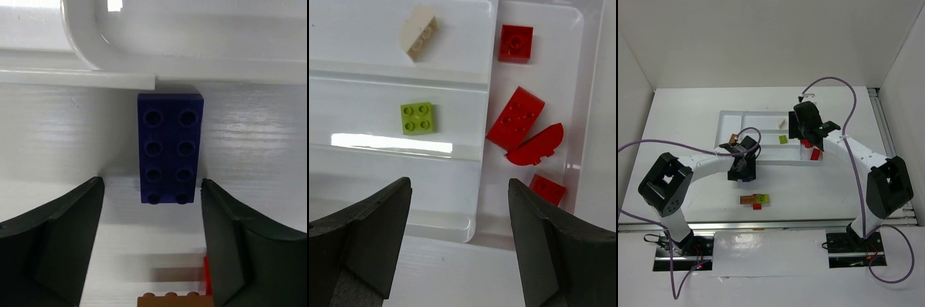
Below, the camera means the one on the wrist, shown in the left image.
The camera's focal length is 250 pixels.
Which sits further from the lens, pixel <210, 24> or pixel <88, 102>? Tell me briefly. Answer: Pixel <88, 102> is deeper.
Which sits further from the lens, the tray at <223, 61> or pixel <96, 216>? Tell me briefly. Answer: Pixel <96, 216> is deeper.
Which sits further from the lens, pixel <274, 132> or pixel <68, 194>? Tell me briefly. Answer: Pixel <274, 132> is deeper.
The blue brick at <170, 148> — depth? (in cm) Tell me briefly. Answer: Depth: 12.9 centimetres.
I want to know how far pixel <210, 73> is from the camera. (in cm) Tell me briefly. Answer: Pixel <210, 73> sits about 11.6 centimetres away.
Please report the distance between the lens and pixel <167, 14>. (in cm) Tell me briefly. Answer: It's roughly 10.4 centimetres from the lens.
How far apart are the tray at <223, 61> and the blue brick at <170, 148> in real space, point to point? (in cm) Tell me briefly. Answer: They're about 4.8 centimetres apart.
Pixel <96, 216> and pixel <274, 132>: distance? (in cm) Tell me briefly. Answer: I'd say 10.6 centimetres.
